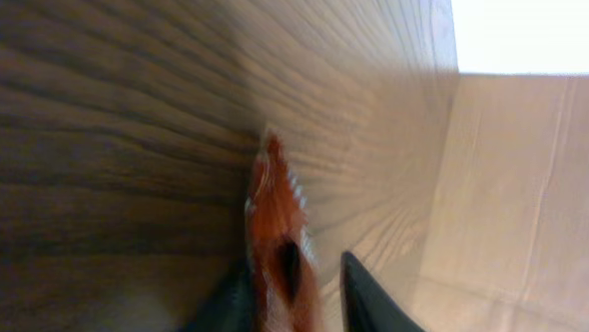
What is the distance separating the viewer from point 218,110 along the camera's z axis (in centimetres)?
10.2

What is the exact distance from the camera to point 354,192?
0.232m

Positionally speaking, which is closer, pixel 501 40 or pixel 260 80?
pixel 260 80

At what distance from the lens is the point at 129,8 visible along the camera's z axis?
7.2 centimetres

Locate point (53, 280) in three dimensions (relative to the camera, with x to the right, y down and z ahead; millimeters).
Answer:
(-51, 24, 68)

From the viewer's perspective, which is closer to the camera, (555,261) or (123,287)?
(123,287)

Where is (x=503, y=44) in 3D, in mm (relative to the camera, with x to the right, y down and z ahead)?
(349, -202, 538)

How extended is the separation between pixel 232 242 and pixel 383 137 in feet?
0.621

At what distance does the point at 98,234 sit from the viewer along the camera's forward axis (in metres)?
0.075

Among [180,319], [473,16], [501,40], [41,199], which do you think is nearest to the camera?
[41,199]

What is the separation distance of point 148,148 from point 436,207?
0.648 m

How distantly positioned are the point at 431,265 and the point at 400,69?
47.7 cm

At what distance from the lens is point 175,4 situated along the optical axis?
0.267 feet

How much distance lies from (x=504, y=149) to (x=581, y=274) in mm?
231

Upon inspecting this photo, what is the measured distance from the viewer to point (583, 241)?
1.749ft

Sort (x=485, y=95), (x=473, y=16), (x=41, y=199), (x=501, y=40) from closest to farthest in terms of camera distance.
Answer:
(x=41, y=199) < (x=473, y=16) < (x=501, y=40) < (x=485, y=95)

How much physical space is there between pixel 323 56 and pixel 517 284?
0.613 meters

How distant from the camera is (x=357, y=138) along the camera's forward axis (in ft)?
0.713

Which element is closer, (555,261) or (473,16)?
(473,16)

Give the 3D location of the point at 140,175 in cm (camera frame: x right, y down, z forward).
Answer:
(-3.9, 0.2, 8.2)

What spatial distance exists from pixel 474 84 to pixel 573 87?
15.2cm

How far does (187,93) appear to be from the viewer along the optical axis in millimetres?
90

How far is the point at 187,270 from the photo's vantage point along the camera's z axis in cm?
10.2
